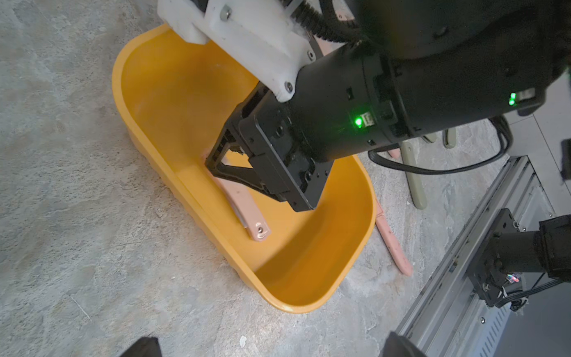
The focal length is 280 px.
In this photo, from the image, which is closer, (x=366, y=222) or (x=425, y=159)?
(x=366, y=222)

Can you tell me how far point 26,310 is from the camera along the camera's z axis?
0.586ft

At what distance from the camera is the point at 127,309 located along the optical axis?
8.20 inches

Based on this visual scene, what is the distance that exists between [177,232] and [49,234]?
0.09m

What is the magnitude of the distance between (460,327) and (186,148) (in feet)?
1.46

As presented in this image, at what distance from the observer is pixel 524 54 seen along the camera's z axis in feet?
0.32

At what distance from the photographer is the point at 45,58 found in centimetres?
22.1

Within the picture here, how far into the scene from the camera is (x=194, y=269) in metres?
0.24

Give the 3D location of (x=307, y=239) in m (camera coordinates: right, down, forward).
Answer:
(0.023, 0.064, 0.303)

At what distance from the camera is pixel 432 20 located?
0.305 ft

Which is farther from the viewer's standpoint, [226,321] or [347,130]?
[226,321]

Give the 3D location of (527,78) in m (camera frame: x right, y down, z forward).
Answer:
(0.085, -0.033, 0.102)

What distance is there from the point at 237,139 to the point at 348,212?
18.0 centimetres

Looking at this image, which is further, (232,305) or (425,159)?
(425,159)

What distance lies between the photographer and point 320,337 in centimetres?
29.0

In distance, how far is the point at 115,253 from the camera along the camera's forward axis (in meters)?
0.21

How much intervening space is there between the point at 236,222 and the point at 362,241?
0.402ft

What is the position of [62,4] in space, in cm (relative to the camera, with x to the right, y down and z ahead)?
(-19.4, -14.2, 23.7)

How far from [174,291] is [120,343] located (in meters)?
0.05

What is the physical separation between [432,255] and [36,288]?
461 millimetres

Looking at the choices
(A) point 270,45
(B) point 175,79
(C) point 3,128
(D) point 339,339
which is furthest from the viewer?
(D) point 339,339

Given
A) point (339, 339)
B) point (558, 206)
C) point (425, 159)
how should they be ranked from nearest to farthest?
point (339, 339) < point (425, 159) < point (558, 206)

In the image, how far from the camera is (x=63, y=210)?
7.98 inches
